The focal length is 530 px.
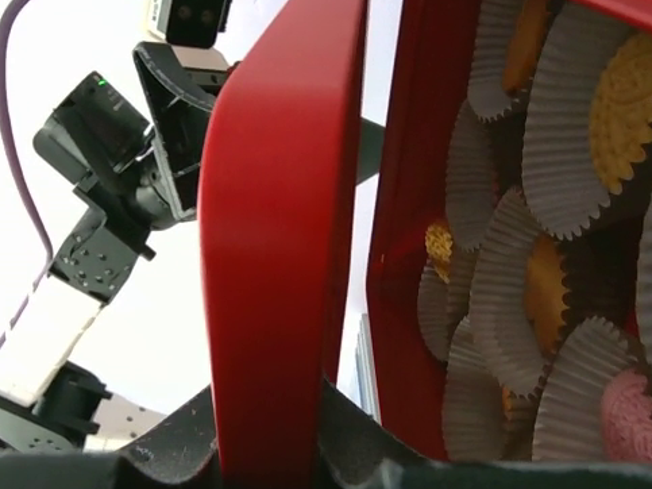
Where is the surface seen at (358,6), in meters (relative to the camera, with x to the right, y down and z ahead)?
(0.006, -0.043, 0.099)

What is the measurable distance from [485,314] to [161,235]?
2.229ft

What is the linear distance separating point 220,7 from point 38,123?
19.39 inches

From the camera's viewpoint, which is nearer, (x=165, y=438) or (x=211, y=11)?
(x=165, y=438)

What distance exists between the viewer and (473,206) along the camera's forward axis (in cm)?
27.3

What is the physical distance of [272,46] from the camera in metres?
0.077

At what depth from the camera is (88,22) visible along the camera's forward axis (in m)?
0.667

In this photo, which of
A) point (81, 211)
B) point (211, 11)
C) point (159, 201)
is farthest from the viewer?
point (81, 211)

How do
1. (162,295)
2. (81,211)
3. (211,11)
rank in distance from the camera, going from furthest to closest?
(162,295)
(81,211)
(211,11)

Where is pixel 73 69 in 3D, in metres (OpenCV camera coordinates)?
(-0.335, -0.232, 0.689)

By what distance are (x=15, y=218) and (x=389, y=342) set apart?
0.704m

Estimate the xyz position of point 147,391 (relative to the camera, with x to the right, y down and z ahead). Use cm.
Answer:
(-33.2, 27.3, 94.7)

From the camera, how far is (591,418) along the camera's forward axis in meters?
0.163

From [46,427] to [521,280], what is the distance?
480mm

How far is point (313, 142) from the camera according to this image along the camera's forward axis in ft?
0.198

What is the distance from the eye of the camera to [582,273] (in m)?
0.160

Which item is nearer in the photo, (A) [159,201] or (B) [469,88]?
(B) [469,88]

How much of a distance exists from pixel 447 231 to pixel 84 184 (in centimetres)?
26.0

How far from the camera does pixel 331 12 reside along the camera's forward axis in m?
0.094

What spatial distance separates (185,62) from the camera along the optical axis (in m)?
0.324

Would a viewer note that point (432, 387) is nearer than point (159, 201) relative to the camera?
Yes

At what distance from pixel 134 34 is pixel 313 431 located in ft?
2.348

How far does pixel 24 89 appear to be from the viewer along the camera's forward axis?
0.697 m
